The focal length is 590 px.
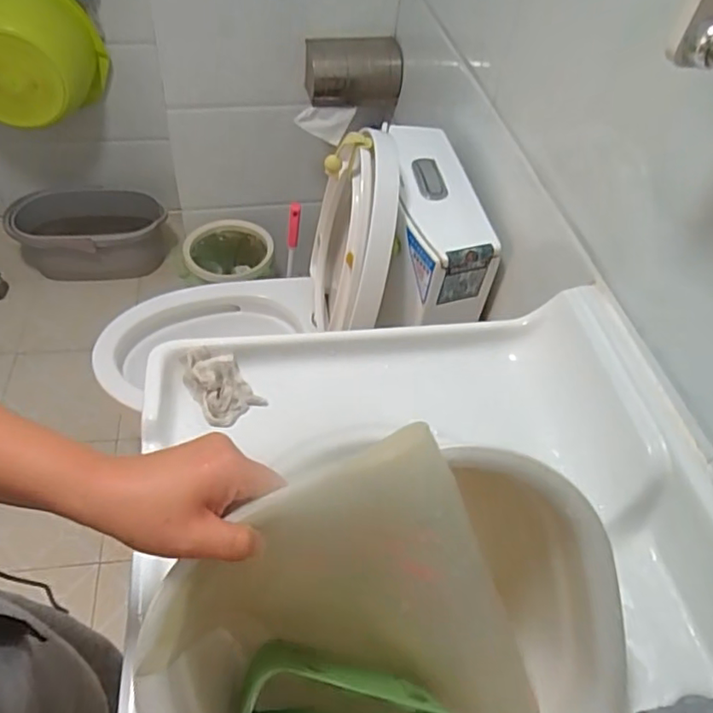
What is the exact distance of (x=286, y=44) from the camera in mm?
1295

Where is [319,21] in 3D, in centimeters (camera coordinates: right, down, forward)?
(-8.5, -75.7, 128.2)

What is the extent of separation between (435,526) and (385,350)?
1.097ft

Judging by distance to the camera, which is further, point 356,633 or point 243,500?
point 356,633

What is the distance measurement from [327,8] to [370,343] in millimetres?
965

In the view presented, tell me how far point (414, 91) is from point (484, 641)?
1194 mm

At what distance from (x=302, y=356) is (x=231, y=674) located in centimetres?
30.9

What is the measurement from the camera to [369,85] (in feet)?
4.306

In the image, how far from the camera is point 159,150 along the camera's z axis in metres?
1.754

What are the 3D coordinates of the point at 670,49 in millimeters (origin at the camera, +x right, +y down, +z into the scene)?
(209, -206, 389)

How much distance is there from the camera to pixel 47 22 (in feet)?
4.739

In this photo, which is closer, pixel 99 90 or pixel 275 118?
pixel 275 118

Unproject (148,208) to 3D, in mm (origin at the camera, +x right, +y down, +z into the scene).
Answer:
(-646, -461, 1774)

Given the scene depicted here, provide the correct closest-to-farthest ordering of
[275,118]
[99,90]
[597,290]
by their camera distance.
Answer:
1. [597,290]
2. [275,118]
3. [99,90]

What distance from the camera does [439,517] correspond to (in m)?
0.346

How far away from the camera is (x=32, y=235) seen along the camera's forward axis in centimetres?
159.5

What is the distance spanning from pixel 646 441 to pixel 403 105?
1.018 meters

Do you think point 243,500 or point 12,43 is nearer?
point 243,500

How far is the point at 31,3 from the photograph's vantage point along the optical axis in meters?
1.415

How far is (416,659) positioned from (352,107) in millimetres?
1189

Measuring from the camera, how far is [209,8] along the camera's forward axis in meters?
1.229

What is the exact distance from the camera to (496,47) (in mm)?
1226

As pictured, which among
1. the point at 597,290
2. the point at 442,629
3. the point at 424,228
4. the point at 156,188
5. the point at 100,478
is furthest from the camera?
the point at 156,188
